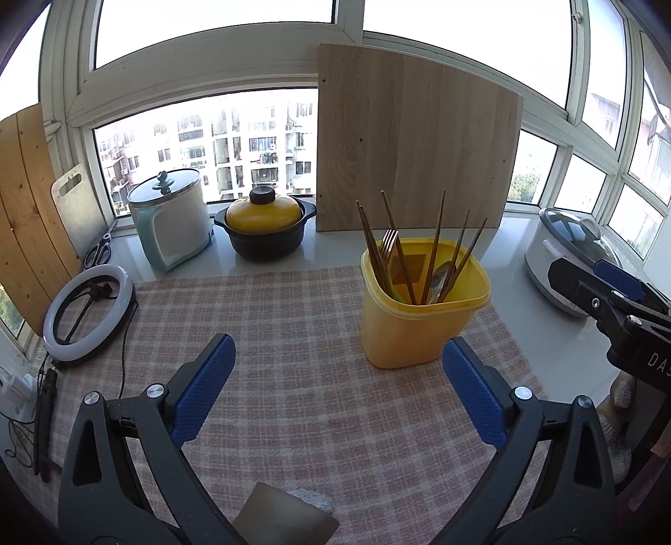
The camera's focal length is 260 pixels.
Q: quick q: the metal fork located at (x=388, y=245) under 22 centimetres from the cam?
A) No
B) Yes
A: A
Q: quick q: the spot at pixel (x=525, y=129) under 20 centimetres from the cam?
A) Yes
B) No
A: B
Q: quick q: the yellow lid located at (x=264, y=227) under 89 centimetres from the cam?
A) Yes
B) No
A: A
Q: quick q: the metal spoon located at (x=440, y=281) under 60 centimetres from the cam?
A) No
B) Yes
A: B
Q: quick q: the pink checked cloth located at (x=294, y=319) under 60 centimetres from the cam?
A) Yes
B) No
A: A
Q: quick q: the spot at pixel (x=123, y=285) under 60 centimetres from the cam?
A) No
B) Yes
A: B
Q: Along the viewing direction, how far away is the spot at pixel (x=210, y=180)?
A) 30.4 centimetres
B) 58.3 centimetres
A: B
